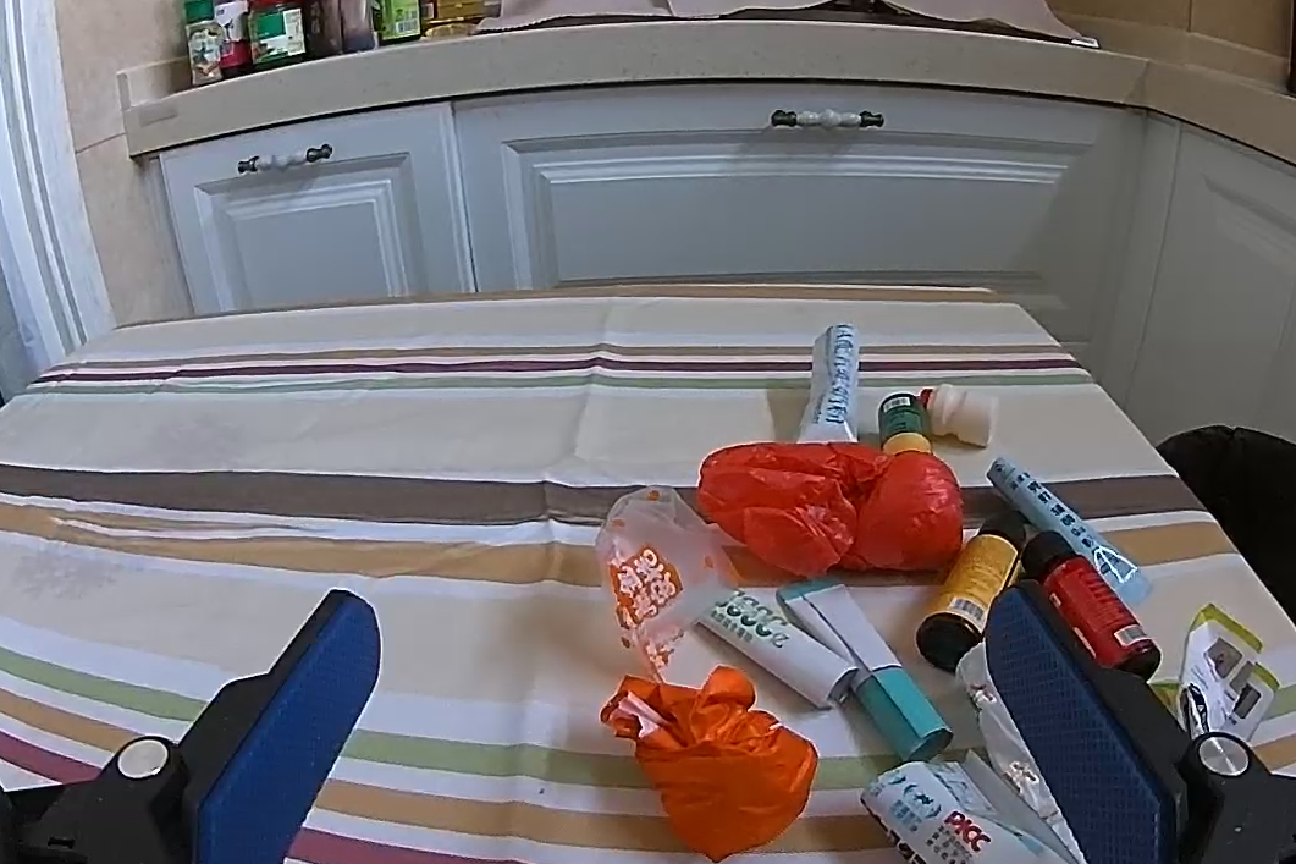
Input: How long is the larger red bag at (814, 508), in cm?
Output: close to 9.6 cm
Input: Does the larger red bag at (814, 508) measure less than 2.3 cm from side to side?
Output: No.
